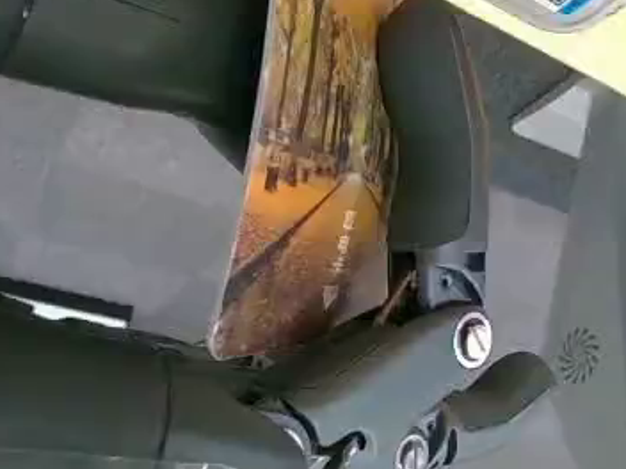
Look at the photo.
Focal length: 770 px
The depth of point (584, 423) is 116 centimeters.
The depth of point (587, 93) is 137 centimeters.
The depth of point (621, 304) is 116 centimeters.
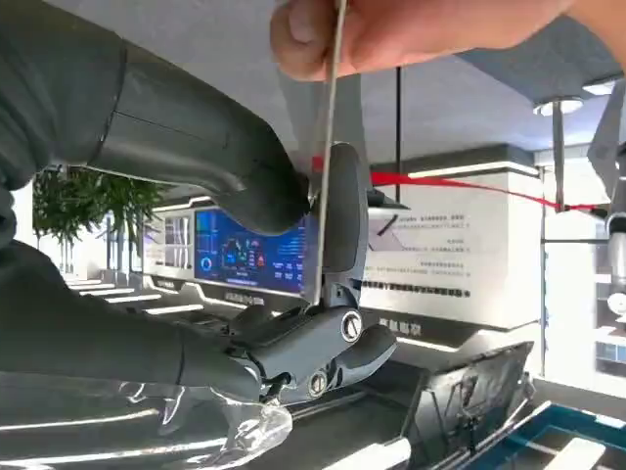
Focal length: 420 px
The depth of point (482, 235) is 528 centimeters.
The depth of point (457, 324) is 548 centimeters.
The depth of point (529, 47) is 256 centimeters.
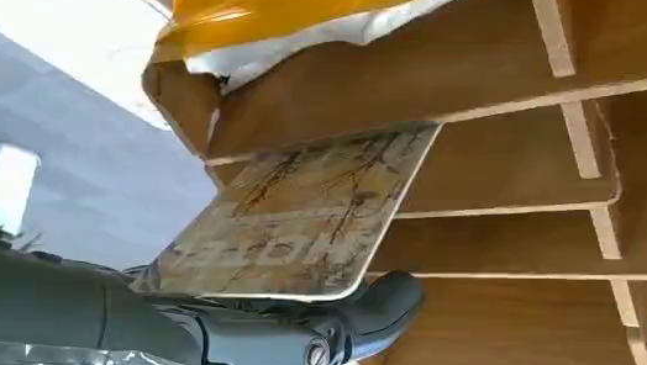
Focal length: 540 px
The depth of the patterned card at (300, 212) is 11 centimeters.
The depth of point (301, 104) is 14 centimeters.
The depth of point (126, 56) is 20 centimeters.
